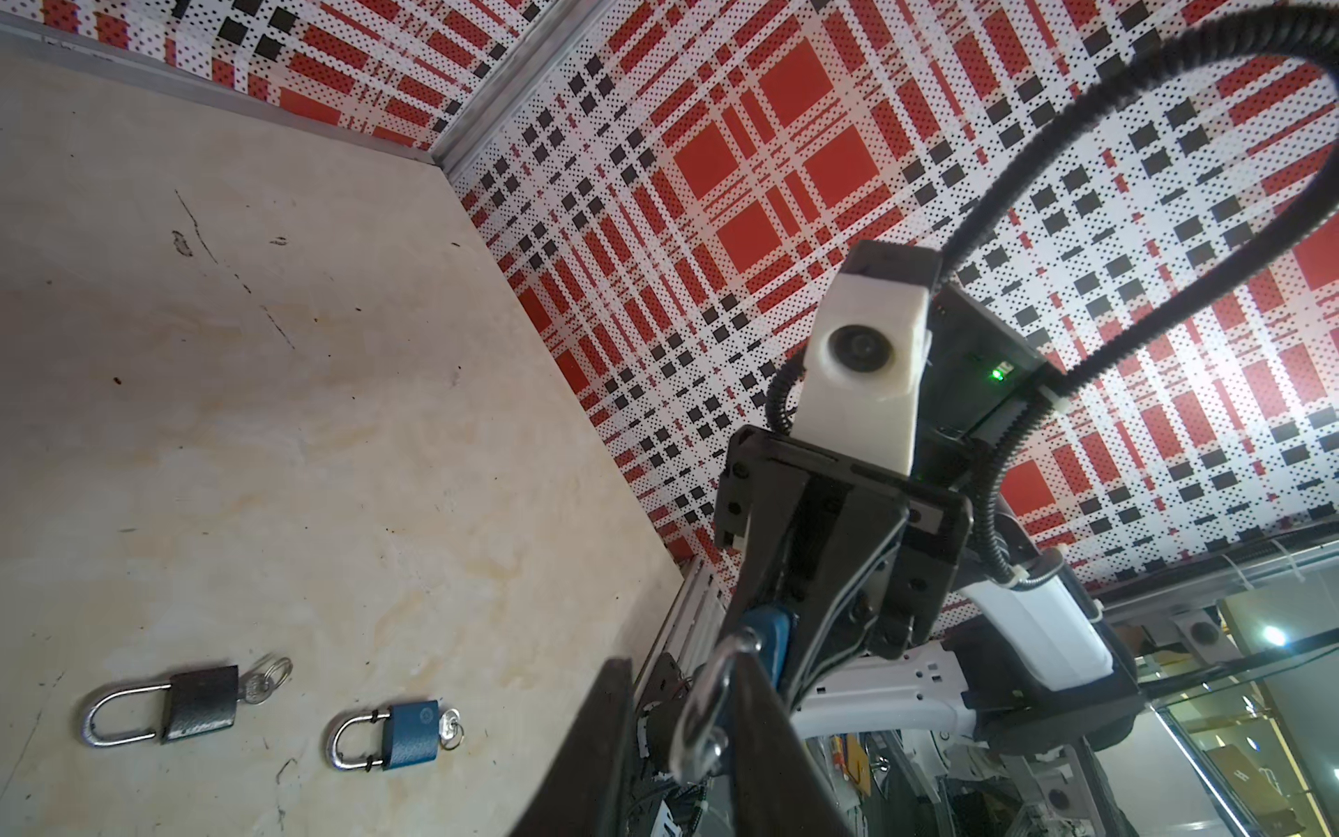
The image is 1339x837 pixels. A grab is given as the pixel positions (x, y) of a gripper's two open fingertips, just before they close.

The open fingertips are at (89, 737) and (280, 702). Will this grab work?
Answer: Yes

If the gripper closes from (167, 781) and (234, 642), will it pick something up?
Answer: Yes

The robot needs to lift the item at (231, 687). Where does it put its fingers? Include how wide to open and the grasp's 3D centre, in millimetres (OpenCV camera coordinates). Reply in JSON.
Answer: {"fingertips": [[130, 720], [256, 693]], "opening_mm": 52, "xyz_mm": [-276, 156, 269]}

